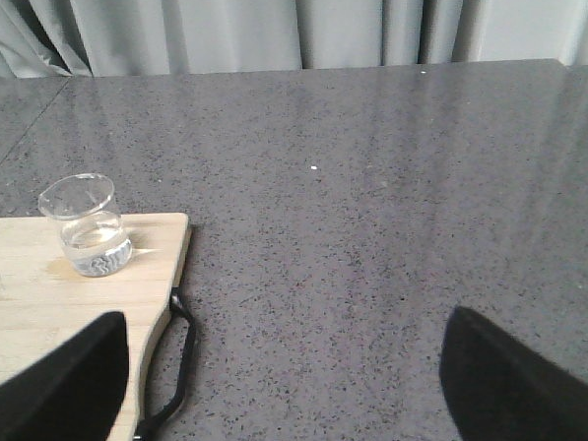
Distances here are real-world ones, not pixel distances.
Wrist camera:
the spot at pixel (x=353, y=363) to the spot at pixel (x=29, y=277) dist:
23.8 centimeters
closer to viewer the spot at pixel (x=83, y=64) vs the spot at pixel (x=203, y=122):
The spot at pixel (x=203, y=122)
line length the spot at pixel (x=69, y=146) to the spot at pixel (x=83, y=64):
19.1 centimeters
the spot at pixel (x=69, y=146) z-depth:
52.7 centimeters
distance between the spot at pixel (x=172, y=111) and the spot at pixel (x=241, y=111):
8.3 centimeters
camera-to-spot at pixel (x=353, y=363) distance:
30.9 centimeters
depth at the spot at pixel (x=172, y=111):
58.0 centimeters
